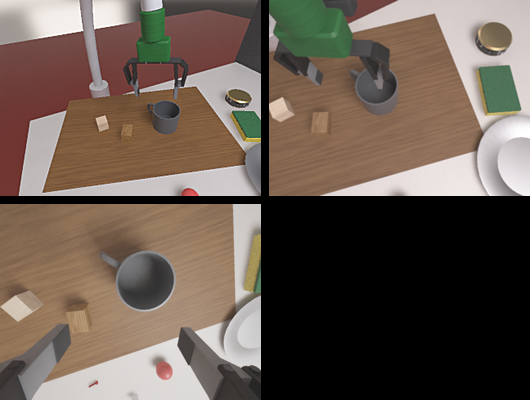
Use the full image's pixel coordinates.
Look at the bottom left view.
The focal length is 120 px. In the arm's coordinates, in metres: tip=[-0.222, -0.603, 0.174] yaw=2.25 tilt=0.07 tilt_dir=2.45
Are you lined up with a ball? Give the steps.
Ball: pixel (164, 370)
Spot straight below the gripper: (121, 292)
Gap right in the picture ≈ 0.106 m
Gap up in the picture ≈ -0.187 m
Picture right, in the arm's axes = (cos(yaw), sin(yaw)) = (cos(2.25), sin(2.25)) = (-0.628, 0.778)
Picture up, in the arm's axes = (-sin(yaw), cos(yaw)) = (-0.778, -0.628)
Move = gap right · picture right + gap up · picture up = 0.106 · (-0.628, 0.778) + (-0.187) · (-0.778, -0.628) = (0.079, 0.200) m
Goal = tip + move = (-0.222, -0.603) + (0.079, 0.200) = (-0.143, -0.403) m
Distance to move = √(0.079² + 0.200²) = 0.215 m
Lined up (within 0.02 m)? 0.215 ≥ 0.02, so no
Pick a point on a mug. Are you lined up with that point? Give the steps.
Mug: pixel (143, 279)
Spot straight below the gripper: (121, 292)
Gap right in the picture ≈ 0.045 m
Gap up in the picture ≈ 0.028 m
Picture right, in the arm's axes = (cos(yaw), sin(yaw)) = (cos(2.25), sin(2.25)) = (-0.628, 0.778)
Picture up, in the arm's axes = (-sin(yaw), cos(yaw)) = (-0.778, -0.628)
Move = gap right · picture right + gap up · picture up = 0.045 · (-0.628, 0.778) + 0.028 · (-0.778, -0.628) = (-0.050, 0.017) m
Goal = tip + move = (-0.222, -0.603) + (-0.050, 0.017) = (-0.272, -0.586) m
Distance to move = √((-0.050)² + 0.017²) = 0.053 m
Lined up (within 0.02 m)? 0.053 ≥ 0.02, so no
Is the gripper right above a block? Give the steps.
Block: pixel (79, 317)
Spot straight below the gripper: (121, 292)
Gap right in the picture ≈ -0.077 m
Gap up in the picture ≈ -0.042 m
Picture right, in the arm's axes = (cos(yaw), sin(yaw)) = (cos(2.25), sin(2.25)) = (-0.628, 0.778)
Picture up, in the arm's axes = (-sin(yaw), cos(yaw)) = (-0.778, -0.628)
Move = gap right · picture right + gap up · picture up = -0.077 · (-0.628, 0.778) + (-0.042) · (-0.778, -0.628) = (0.081, -0.034) m
Goal = tip + move = (-0.222, -0.603) + (0.081, -0.034) = (-0.141, -0.637) m
Distance to move = √(0.081² + (-0.034)²) = 0.088 m
Lined up (within 0.02 m)? 0.088 ≥ 0.02, so no
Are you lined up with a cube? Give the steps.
Cube: pixel (22, 305)
Spot straight below the gripper: (121, 292)
Gap right in the picture ≈ -0.174 m
Gap up in the picture ≈ -0.018 m
Picture right, in the arm's axes = (cos(yaw), sin(yaw)) = (cos(2.25), sin(2.25)) = (-0.628, 0.778)
Picture up, in the arm's axes = (-sin(yaw), cos(yaw)) = (-0.778, -0.628)
Move = gap right · picture right + gap up · picture up = -0.174 · (-0.628, 0.778) + (-0.018) · (-0.778, -0.628) = (0.123, -0.124) m
Goal = tip + move = (-0.222, -0.603) + (0.123, -0.124) = (-0.099, -0.727) m
Distance to move = √(0.123² + (-0.124)²) = 0.175 m
Lined up (within 0.02 m)? 0.175 ≥ 0.02, so no
